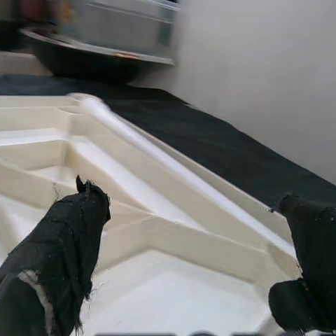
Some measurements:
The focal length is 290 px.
- the spot at column 138, row 46 camera depth: 79 cm
- the spot at column 290, row 210 camera depth: 9 cm
- the spot at column 204, row 96 camera depth: 79 cm
- the spot at column 73, row 262 camera depth: 7 cm
- the spot at column 161, row 94 camera depth: 85 cm
- the spot at column 143, row 180 camera depth: 35 cm
- the spot at column 73, row 262 / the spot at column 290, row 210 distance: 7 cm
- dist the spot at column 32, row 71 to the spot at column 204, row 96: 60 cm
